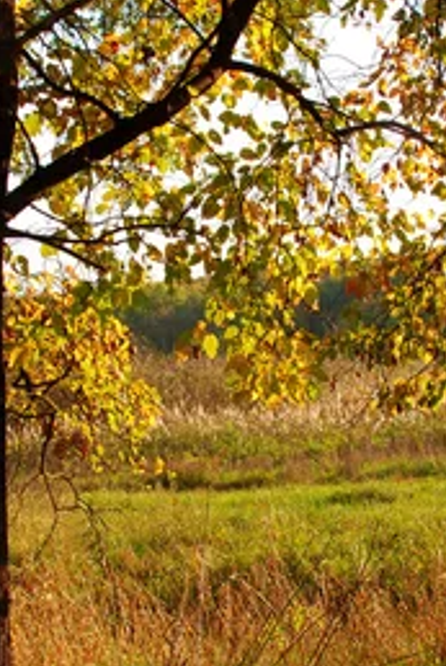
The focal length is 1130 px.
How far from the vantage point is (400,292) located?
537 cm

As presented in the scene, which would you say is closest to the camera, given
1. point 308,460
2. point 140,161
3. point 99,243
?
point 99,243

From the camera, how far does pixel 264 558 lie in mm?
10934

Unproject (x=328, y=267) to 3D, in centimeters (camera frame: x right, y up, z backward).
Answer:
(53, 33, -567)

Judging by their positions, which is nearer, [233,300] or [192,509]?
[233,300]

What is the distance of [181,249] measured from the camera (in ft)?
16.4

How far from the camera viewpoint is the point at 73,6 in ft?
14.0

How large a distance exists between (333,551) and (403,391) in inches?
234

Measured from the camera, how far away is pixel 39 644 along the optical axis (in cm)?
664

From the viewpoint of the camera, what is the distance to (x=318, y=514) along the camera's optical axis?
13353mm

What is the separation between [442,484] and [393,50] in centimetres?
985

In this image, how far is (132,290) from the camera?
5.01 meters

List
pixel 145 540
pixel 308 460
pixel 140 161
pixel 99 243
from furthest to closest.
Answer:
pixel 308 460 > pixel 145 540 > pixel 140 161 > pixel 99 243

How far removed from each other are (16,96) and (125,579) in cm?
603

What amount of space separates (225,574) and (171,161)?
5.68 meters

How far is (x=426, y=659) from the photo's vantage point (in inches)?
225

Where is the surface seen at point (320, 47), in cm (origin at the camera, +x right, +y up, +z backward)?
(51, 147, -580)

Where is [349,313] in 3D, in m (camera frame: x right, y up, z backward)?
(0.60, 0.09, -5.34)

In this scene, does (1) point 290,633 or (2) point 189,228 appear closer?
(2) point 189,228

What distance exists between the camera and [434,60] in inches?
204

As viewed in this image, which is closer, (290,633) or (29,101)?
(29,101)

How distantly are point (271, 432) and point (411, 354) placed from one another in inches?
595

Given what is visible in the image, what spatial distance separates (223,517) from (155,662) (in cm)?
755
